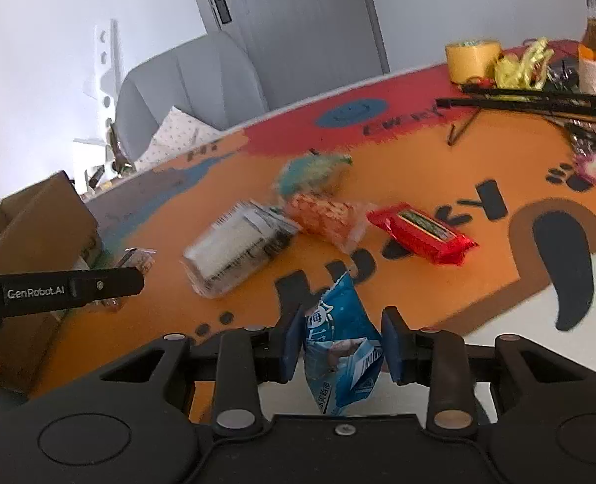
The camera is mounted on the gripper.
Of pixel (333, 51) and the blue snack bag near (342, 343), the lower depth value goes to the blue snack bag near (342, 343).
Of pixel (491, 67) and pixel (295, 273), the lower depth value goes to pixel (295, 273).
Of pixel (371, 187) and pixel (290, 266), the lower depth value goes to pixel (290, 266).
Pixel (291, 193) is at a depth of 0.294 m.
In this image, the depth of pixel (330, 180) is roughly 0.304 m.
